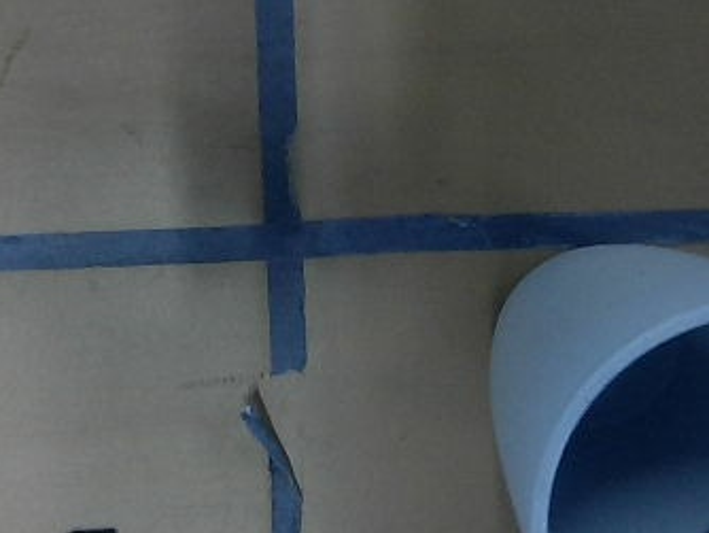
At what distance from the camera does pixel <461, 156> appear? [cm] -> 24 centimeters.
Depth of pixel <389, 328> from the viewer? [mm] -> 247 millimeters.
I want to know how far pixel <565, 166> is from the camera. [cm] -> 24 centimeters.
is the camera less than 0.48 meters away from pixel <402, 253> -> Yes.
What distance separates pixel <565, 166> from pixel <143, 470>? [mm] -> 130 millimeters.
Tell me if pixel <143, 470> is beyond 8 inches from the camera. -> Yes.
